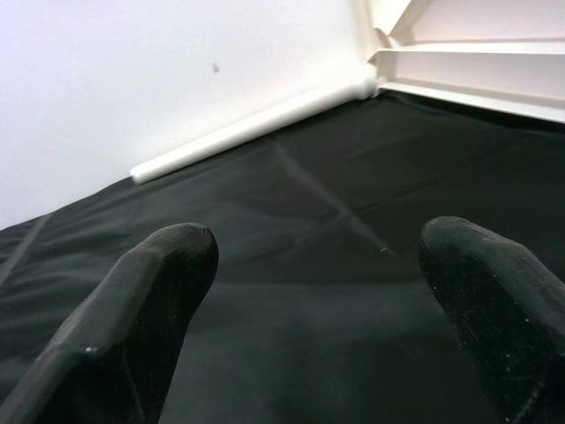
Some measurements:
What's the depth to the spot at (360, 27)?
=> 57.2 cm.
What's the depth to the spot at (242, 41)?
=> 56.9 cm.
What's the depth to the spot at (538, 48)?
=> 32.5 cm.
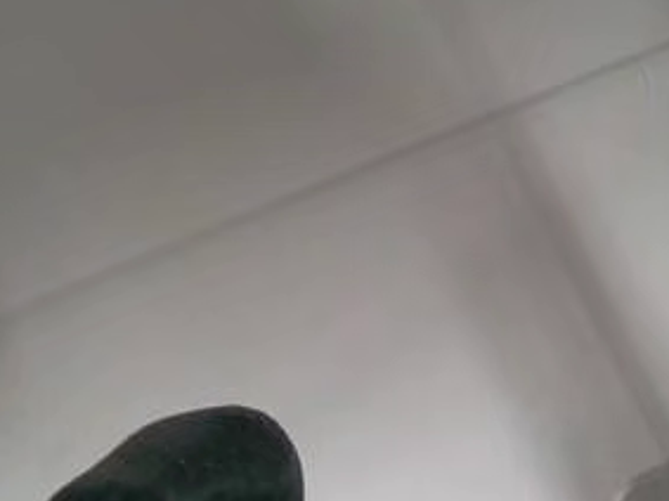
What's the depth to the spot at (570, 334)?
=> 64.7 cm.
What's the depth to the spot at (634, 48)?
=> 72.9 cm.
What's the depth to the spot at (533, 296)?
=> 65.8 cm.
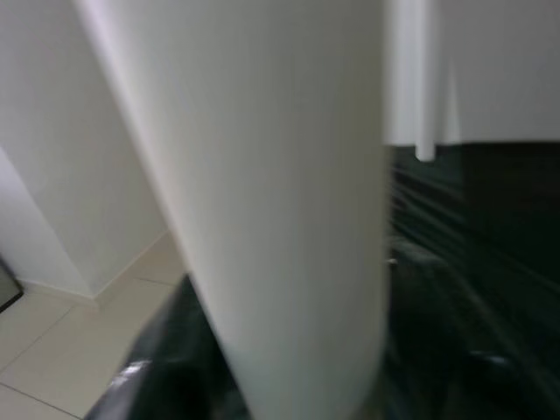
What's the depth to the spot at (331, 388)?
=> 6.0 cm.
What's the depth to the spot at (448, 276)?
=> 6.5 cm.
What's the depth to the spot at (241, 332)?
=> 5.7 cm.
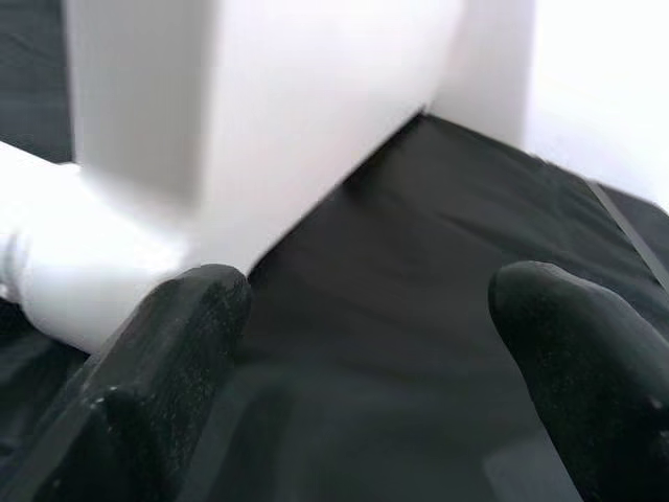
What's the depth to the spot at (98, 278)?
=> 10.9 cm.
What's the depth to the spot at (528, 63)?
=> 53.2 cm.
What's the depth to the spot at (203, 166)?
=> 10.9 cm.
